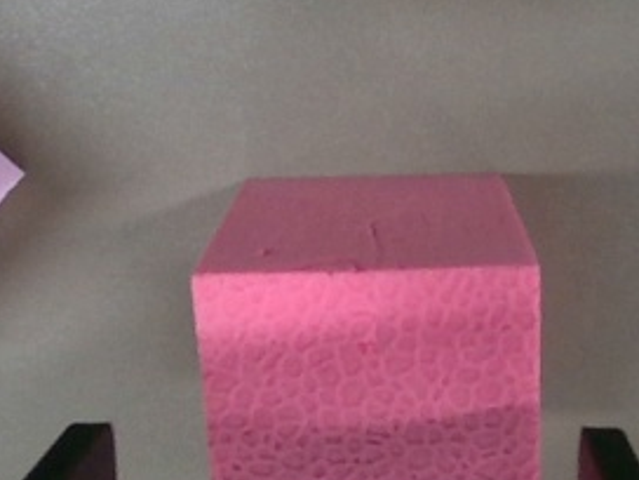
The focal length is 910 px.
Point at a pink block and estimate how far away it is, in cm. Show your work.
Location: (365, 304)
Edge pixels: (202, 376), (538, 369)
Apparent size = sqrt((538 - 202)^2 + (376 - 369)^2) = 336 px
Real size: about 5.9 cm
Distance = focal length * real size / apparent size = 910 * 5.9 / 336 = 16.0 cm
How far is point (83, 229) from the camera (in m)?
0.215
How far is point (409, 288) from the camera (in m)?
0.155
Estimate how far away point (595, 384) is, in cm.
22.5
